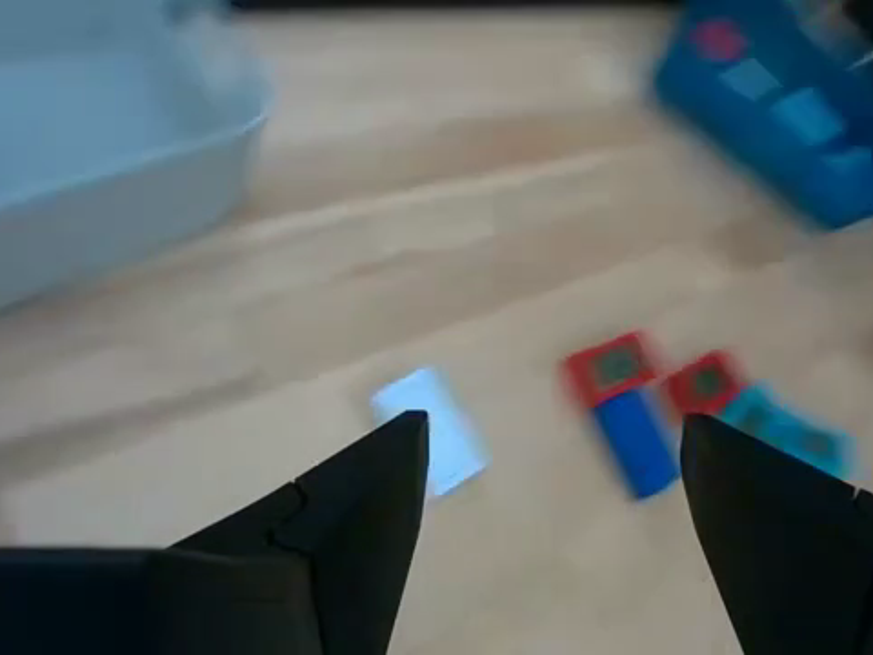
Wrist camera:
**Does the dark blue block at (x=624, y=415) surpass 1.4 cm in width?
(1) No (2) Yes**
(2)

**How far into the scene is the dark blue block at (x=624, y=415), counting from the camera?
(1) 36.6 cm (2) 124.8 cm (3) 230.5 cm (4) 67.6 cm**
(1)

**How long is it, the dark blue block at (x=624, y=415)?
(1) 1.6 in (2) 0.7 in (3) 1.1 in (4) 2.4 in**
(4)

